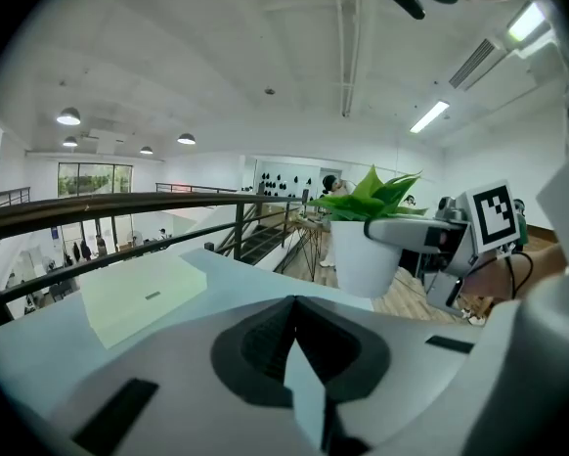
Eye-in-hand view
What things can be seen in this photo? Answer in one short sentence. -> A potted green plant, a gripper with a black-and-white marker, a pale yellow flat item on a light table, a dark railing and ceiling lights are in view.
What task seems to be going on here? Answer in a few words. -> Moving a potted plant with a gripper
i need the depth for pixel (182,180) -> I'd estimate 517 centimeters.
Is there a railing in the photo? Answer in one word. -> Yes
